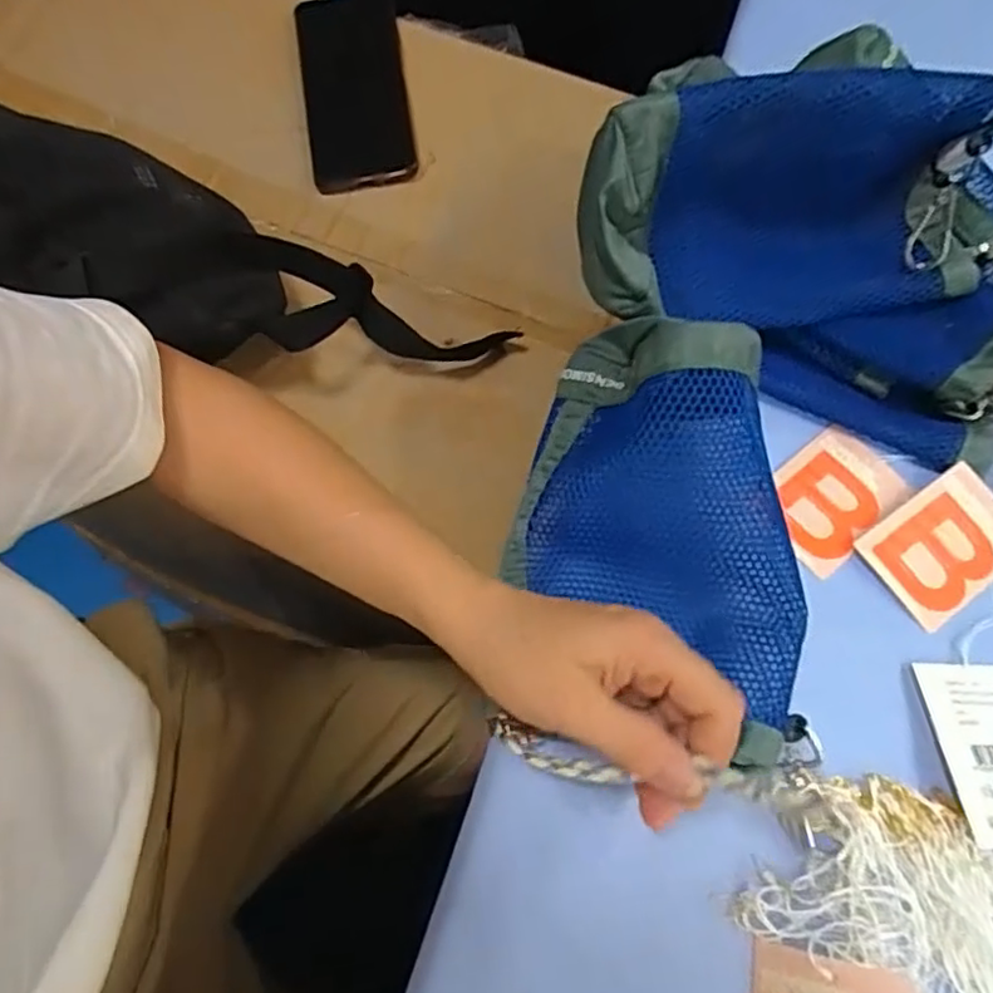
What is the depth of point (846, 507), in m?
0.383
